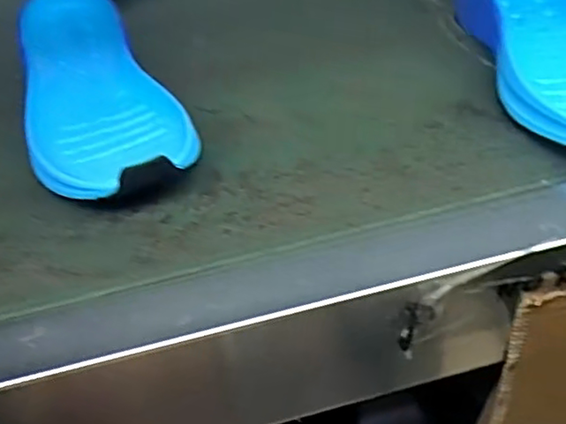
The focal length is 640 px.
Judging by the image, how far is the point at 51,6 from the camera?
46.9cm

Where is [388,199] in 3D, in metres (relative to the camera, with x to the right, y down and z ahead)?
(0.057, -0.007, 0.351)

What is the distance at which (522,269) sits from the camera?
0.318 metres

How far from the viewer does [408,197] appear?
13.81 inches

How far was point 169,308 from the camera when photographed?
0.300m

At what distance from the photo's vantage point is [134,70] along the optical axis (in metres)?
0.422

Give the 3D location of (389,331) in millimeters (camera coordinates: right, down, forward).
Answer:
(118, 133, 710)

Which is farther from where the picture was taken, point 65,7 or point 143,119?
point 65,7

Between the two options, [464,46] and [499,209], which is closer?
[499,209]

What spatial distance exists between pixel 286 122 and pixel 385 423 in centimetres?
42.5

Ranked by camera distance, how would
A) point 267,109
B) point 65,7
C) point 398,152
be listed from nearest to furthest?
point 398,152 < point 267,109 < point 65,7

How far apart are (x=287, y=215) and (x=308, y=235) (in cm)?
2.1

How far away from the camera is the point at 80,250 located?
338mm

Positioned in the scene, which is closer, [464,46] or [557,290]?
[557,290]

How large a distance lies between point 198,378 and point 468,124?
48.9cm

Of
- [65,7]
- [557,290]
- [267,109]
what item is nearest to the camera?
[557,290]

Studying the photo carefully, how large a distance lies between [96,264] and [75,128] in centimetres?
10.7

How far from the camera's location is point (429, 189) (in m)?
0.354

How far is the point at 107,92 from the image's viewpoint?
1.367ft

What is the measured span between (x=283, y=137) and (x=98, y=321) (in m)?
0.167

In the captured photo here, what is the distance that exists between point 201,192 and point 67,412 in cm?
46.6

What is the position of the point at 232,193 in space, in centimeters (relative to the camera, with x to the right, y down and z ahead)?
(-2.9, -1.1, 36.5)

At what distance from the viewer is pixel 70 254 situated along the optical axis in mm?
337
